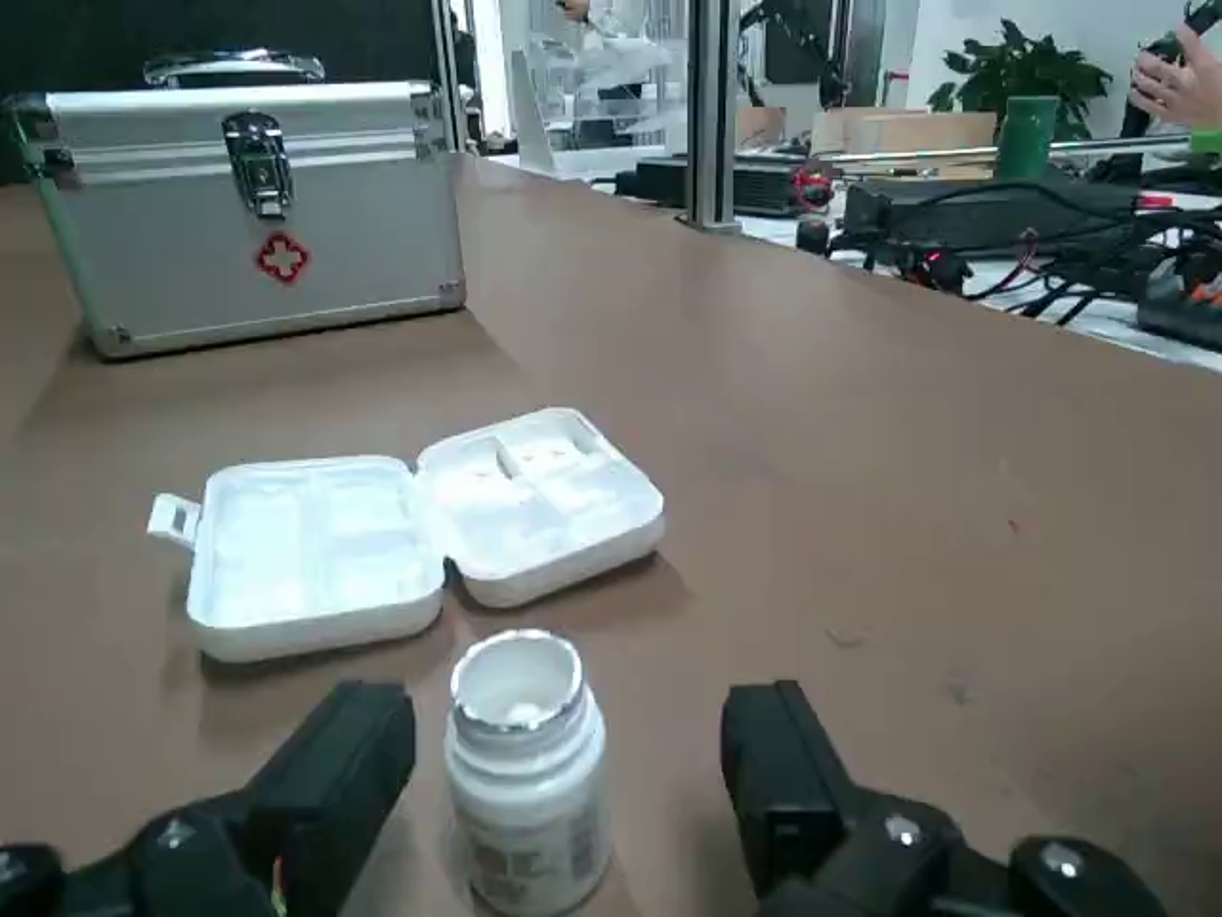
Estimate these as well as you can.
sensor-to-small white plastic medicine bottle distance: 5 inches
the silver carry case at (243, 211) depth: 19 inches
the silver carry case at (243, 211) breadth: 6 inches
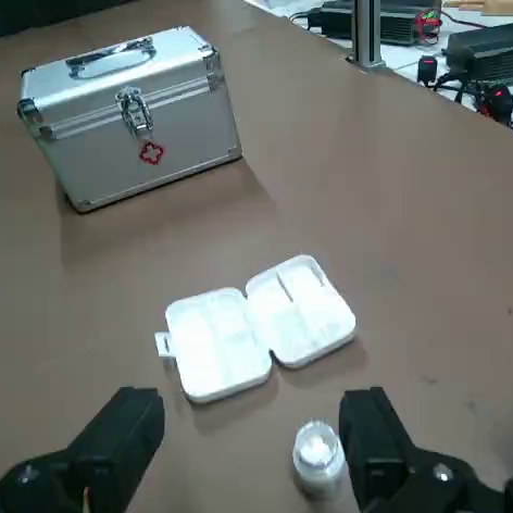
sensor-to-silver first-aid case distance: 20 inches
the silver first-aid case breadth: 9 inches
